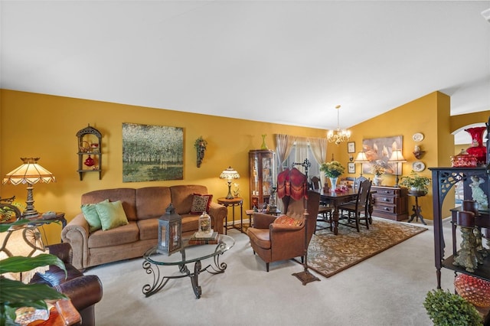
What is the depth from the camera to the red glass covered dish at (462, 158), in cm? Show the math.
Edge pixels: (450, 160), (477, 160)
Real size across the line of sight ≈ 21.1 cm
Size in pixels = 477 - 450 = 27 px
Focal length ≈ 210 px
Depth = focal length × real size / size in pixels = 210 × 21.1 / 27 = 164.1 cm
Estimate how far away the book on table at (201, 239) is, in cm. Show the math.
Edge pixels: (189, 239), (218, 238)
Real size across the line of sight ≈ 36.2 cm
Size in pixels = √((218 - 189)² + (239 - 238)²) = 29 px
Depth = focal length × real size / size in pixels = 210 × 36.2 / 29 = 262.1 cm
